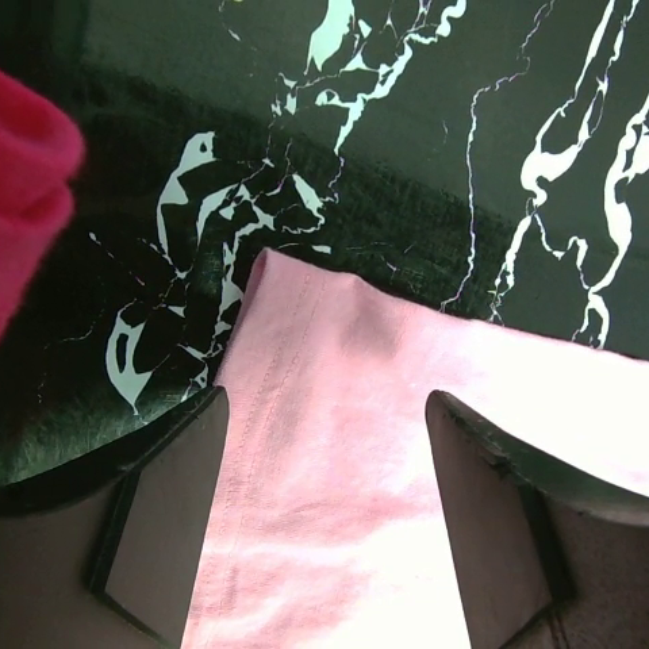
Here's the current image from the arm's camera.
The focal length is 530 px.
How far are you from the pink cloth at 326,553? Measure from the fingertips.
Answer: around 7.8 centimetres
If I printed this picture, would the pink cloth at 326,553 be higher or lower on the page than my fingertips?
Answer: lower
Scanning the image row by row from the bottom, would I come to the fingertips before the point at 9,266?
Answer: yes
